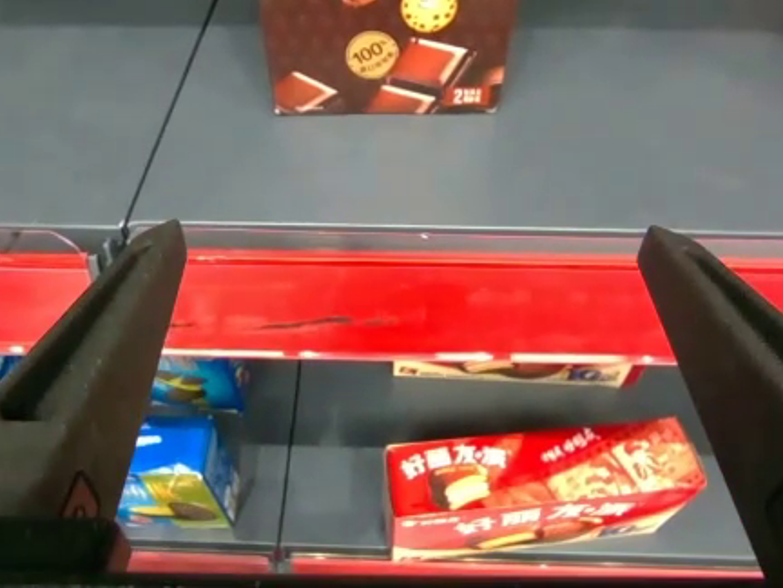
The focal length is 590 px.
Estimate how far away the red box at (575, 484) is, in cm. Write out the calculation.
Actual span ~ 25.0 cm
Opposite edges: (390, 503), (704, 472)
Apparent span = sqrt((704 - 390)**2 + (503 - 472)**2) = 316 px
Depth = focal length * actual span / apparent span = 590 * 25.0 / 316 = 46.7 cm
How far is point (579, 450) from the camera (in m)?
0.478
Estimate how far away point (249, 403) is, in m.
0.619
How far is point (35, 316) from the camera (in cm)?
25.4
